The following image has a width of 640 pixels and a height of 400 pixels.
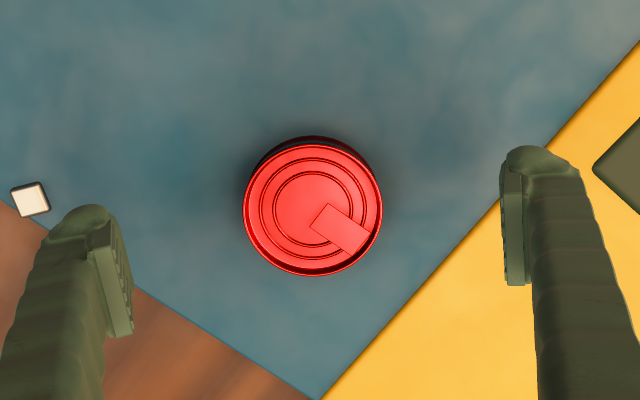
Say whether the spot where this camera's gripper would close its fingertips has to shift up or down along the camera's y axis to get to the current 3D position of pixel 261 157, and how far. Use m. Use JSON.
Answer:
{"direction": "up", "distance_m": 0.029}

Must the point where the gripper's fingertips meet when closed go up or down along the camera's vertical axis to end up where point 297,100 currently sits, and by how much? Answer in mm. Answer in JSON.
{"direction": "up", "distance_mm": 53}

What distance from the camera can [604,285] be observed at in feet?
0.43

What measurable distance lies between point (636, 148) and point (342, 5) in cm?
14.4

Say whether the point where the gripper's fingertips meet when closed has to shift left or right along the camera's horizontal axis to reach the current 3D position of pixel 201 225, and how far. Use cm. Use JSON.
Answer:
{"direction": "left", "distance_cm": 5.2}

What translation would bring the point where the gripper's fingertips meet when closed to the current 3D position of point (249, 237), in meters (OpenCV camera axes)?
(-0.028, 0.007, 0.034)

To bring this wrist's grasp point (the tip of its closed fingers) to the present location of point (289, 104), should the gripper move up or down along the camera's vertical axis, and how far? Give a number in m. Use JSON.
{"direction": "up", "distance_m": 0.051}

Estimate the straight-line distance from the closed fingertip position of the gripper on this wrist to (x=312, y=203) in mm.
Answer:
34

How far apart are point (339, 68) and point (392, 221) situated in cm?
7.5

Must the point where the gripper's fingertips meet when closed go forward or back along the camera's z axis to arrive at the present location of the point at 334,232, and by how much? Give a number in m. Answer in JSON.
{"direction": "forward", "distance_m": 0.035}

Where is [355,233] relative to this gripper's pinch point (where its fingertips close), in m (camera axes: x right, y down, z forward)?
(0.019, 0.005, 0.036)

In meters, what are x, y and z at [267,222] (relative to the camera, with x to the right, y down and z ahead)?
(-0.023, 0.010, 0.269)

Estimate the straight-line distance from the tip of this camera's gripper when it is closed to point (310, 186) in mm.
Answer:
35

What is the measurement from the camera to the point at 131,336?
30.7 cm

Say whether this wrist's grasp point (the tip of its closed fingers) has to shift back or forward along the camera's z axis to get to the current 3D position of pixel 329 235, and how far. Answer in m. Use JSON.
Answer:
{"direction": "forward", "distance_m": 0.036}

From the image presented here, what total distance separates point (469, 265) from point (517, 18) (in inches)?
4.45

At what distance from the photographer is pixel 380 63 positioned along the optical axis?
0.26 meters

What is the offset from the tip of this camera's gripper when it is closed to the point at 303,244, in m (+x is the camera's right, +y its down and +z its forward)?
(-0.004, 0.011, 0.039)

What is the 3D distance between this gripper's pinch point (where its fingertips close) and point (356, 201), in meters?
0.04

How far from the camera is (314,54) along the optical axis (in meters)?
0.26
